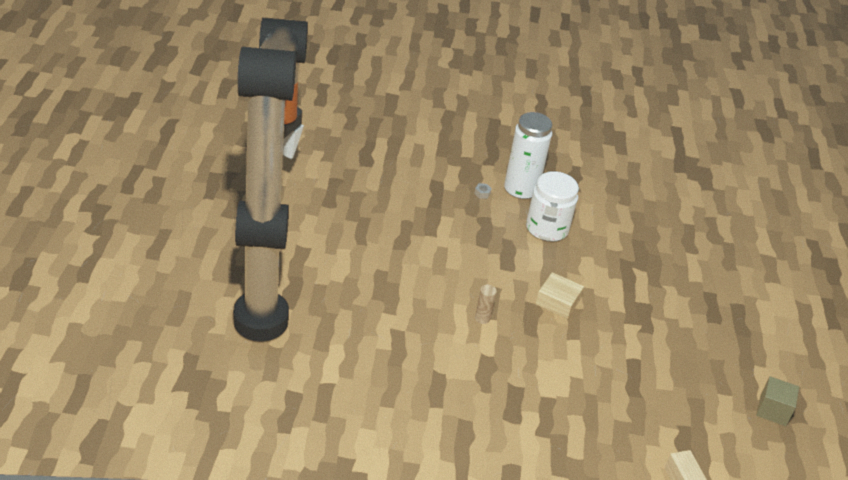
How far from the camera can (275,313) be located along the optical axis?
163.7 centimetres

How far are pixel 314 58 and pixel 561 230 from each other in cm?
67.8

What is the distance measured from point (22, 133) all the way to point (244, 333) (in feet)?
2.08

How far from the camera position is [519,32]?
238.3cm

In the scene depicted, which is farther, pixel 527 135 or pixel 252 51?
pixel 527 135

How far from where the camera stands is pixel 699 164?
2.10 m

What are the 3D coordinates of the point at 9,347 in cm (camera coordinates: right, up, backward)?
(-59.7, -15.5, -157.8)

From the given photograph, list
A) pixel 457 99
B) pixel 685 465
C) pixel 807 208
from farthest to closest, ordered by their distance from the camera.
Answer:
pixel 457 99 → pixel 807 208 → pixel 685 465

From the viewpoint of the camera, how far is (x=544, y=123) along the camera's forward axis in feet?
6.15

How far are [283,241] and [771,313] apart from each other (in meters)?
0.83

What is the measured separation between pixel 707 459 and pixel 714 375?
16.7 centimetres

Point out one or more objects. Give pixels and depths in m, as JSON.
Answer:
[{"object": "jar", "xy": [552, 206], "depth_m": 1.824}, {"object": "cube", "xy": [777, 401], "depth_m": 1.605}]

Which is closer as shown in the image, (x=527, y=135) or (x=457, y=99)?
(x=527, y=135)

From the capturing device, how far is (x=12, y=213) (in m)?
1.79

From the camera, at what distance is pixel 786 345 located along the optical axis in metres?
1.76

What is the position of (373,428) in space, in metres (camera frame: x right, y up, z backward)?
(-0.071, -0.265, -1.542)

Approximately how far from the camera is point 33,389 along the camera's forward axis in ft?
5.01

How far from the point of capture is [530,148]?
6.160ft
